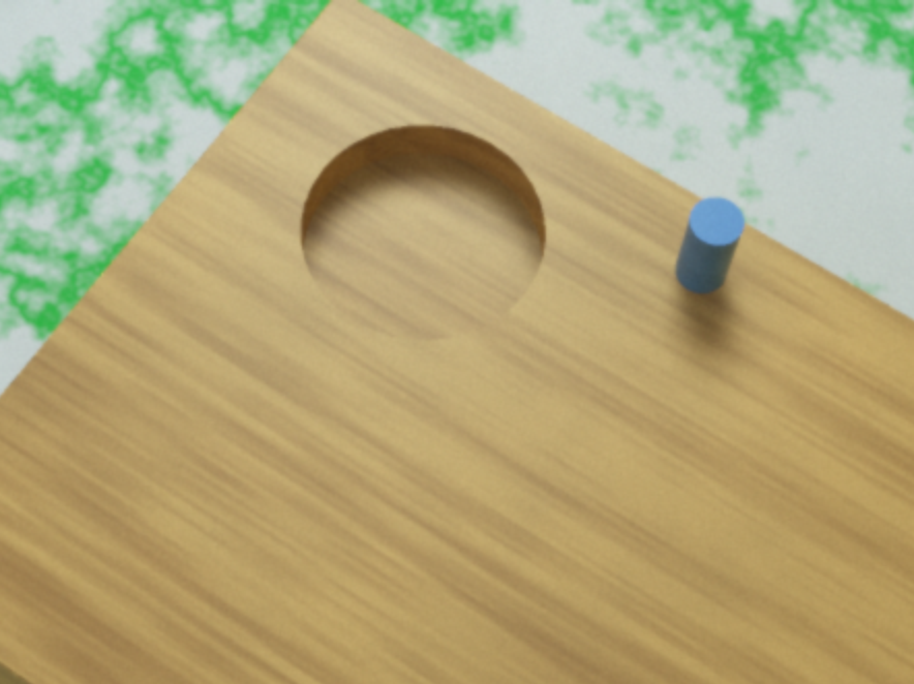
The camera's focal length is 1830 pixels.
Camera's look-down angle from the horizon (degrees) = 64
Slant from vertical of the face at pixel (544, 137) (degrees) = 90
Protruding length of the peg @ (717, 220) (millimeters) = 21
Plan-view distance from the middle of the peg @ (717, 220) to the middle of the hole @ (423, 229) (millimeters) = 59
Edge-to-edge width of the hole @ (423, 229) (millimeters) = 52
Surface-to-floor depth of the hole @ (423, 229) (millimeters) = 12
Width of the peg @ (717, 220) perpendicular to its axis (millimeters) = 11
